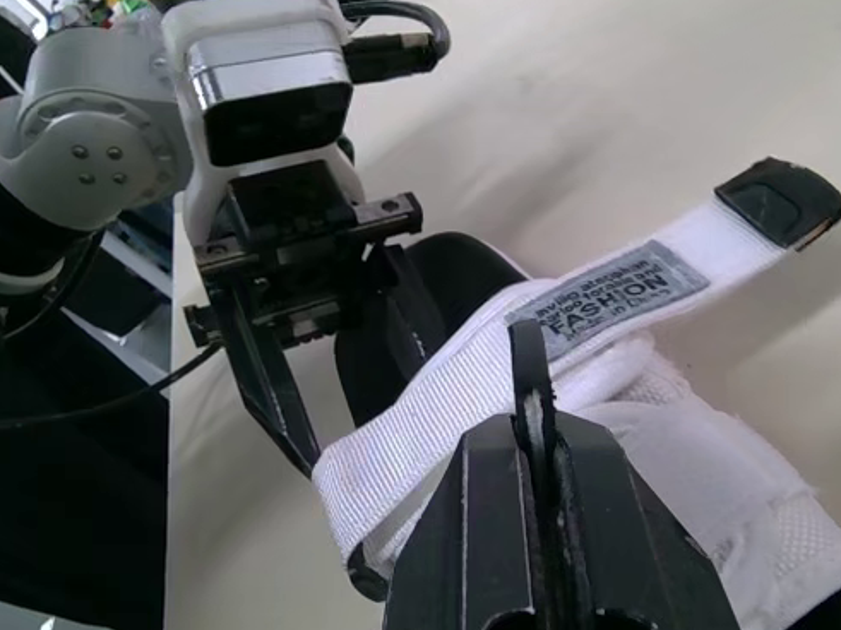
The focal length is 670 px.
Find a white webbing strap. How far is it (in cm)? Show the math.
Location: (591, 312)
Opposite edges: (326, 508), (735, 216)
Size in pixels = sqrt((735 - 326)**2 + (508 - 216)**2) = 503 px
True size ~ 11.4 cm
Distance = focal length * true size / size in pixels = 670 * 11.4 / 503 = 15.2 cm
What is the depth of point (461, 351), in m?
0.143
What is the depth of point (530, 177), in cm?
31.0
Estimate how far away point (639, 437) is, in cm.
11.9
